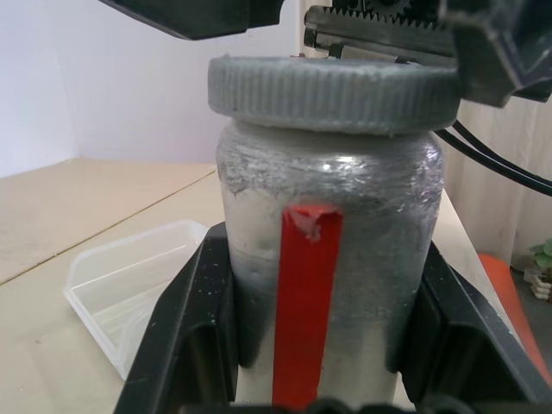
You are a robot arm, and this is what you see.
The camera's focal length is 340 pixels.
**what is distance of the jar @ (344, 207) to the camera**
2.2 inches.

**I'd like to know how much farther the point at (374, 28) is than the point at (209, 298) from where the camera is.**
1.0 inches.

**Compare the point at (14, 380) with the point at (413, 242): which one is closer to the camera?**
The point at (413, 242).

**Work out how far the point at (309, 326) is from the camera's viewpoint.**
2.4 inches.

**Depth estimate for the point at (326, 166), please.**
2.2 inches.

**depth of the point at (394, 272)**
2.4 inches.

